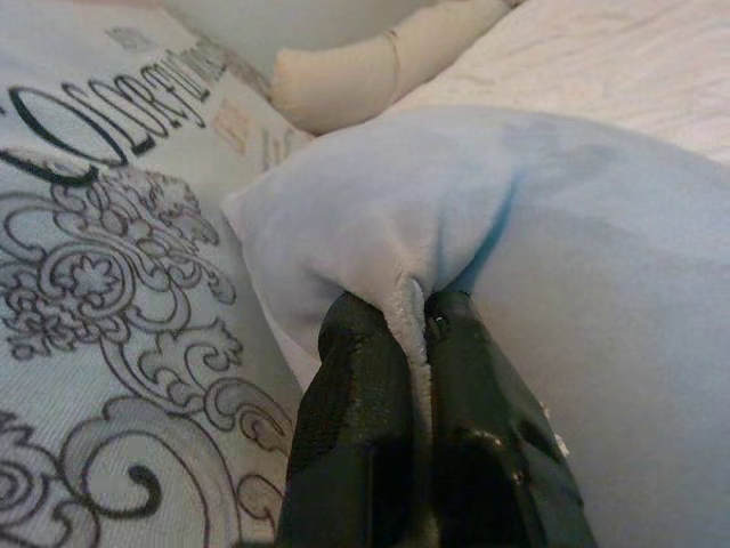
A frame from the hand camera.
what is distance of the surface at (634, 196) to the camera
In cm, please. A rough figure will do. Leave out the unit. 12
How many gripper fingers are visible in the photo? Two gripper fingers are visible.
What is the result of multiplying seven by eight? Seven multiplied by eight is fifty-six.
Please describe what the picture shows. The picture shows a dark gripper pinching a pale blue fabric item, beside a light fabric surface printed with lettering and swirling floral patterns, with a cream-coloured rolled object behind.
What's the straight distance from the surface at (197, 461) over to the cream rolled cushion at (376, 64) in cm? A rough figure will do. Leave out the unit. 90
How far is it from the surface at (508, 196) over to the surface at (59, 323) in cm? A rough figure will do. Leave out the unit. 13
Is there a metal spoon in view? No, there is not.
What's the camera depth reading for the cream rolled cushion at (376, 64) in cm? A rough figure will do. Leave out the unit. 90
